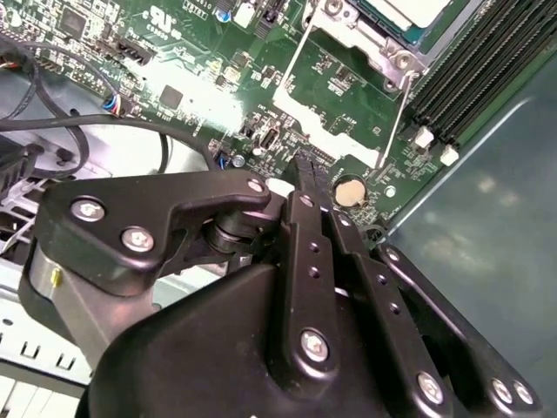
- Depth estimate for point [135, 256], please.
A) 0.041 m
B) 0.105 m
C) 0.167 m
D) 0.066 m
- D
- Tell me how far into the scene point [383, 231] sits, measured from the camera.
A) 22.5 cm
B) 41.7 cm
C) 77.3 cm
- A
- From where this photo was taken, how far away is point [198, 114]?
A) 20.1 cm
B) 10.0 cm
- A
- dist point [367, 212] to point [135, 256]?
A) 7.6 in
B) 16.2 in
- A
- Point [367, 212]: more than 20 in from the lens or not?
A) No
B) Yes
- A
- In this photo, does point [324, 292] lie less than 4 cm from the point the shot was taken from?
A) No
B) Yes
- A
